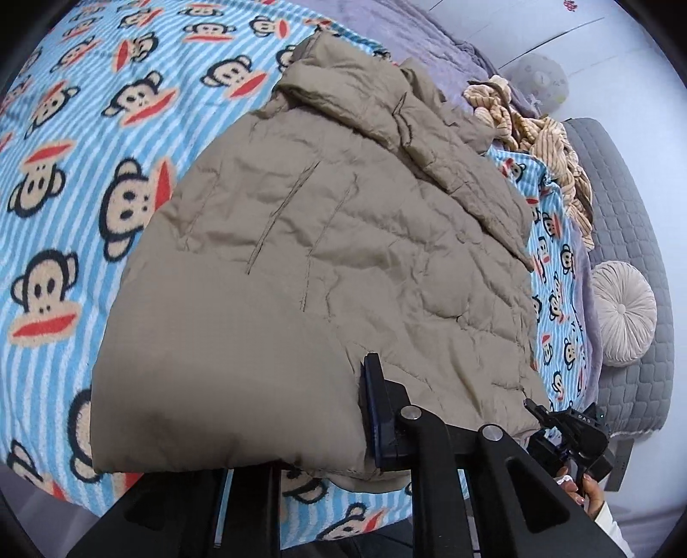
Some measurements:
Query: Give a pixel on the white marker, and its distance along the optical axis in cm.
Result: This photo doesn't show any white marker.
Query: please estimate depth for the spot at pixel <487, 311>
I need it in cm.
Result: 28.5 centimetres.
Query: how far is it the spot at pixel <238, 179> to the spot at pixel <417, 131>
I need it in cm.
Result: 23.0 centimetres.
